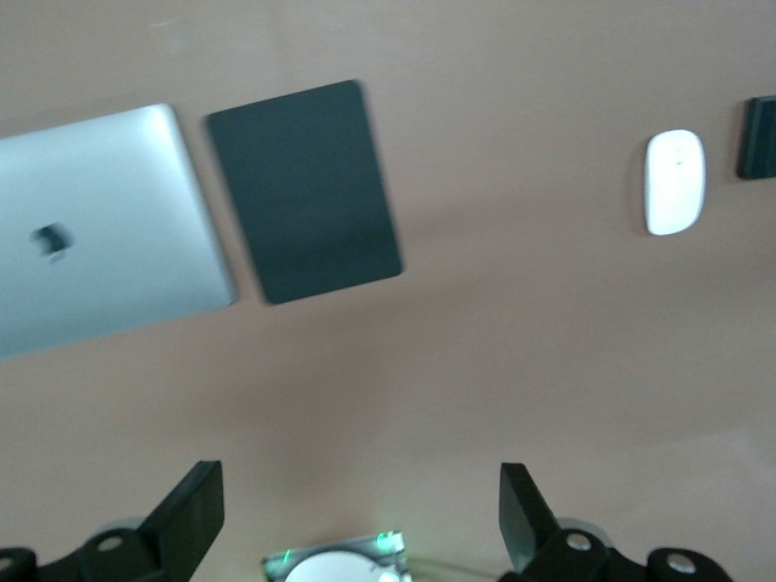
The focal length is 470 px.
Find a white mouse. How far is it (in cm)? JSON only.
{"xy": [674, 170], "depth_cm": 50.0}
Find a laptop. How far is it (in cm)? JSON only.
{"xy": [109, 243], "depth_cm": 47.8}
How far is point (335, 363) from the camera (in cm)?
55.8
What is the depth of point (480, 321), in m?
0.557
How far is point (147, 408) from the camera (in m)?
0.556
